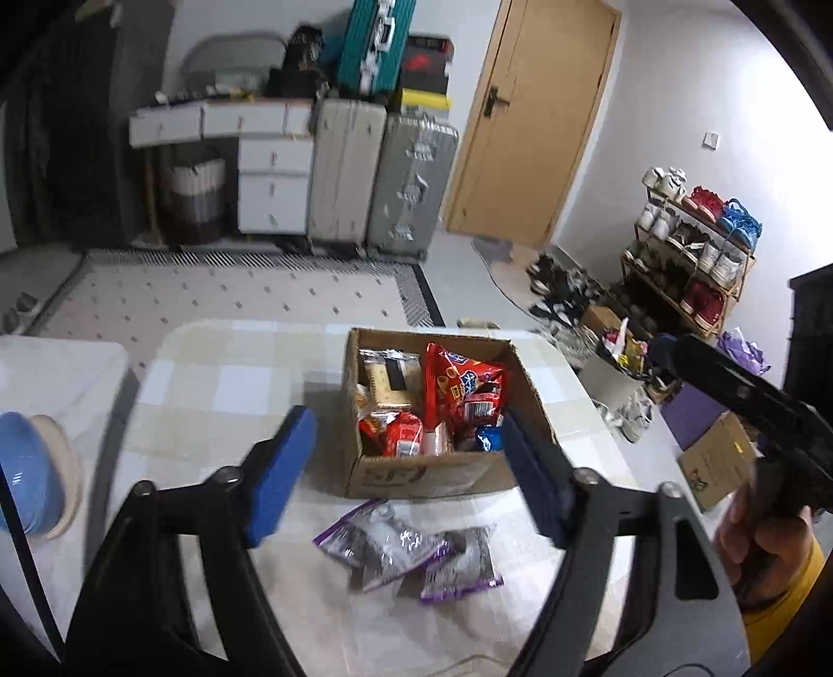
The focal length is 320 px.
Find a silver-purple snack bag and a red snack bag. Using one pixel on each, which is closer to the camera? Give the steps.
Silver-purple snack bag: pixel (467, 572), depth ≈ 24.6 cm
Red snack bag: pixel (403, 440), depth ≈ 31.1 cm
Compare the depths: 24.6 < 31.1
Answer: silver-purple snack bag
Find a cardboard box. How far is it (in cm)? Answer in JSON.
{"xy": [455, 473], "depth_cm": 29.3}
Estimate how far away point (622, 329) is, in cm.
115.6
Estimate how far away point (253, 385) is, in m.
0.418
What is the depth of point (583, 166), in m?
2.495
